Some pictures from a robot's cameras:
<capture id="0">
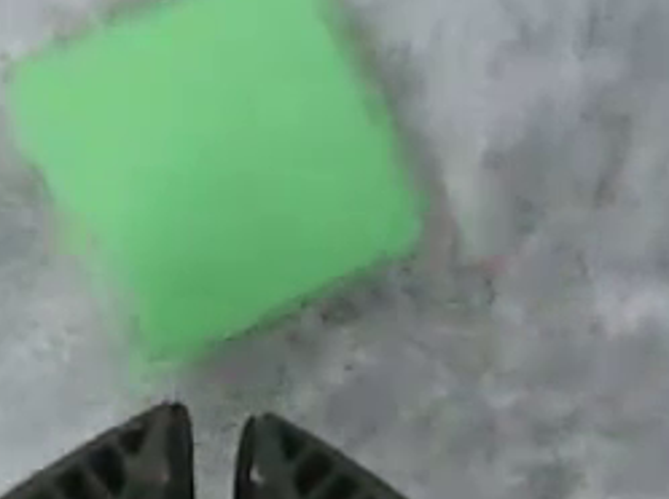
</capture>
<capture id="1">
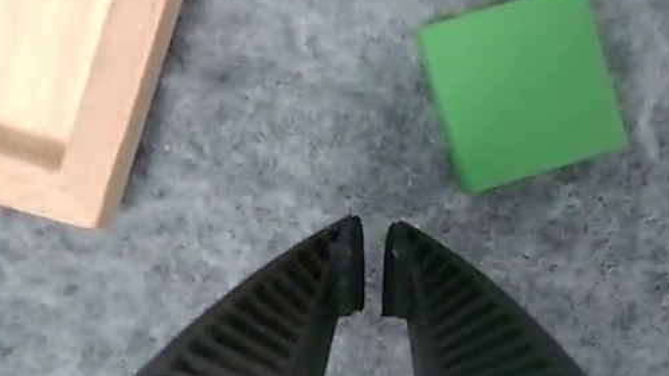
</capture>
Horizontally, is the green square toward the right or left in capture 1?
Right
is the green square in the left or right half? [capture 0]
Left
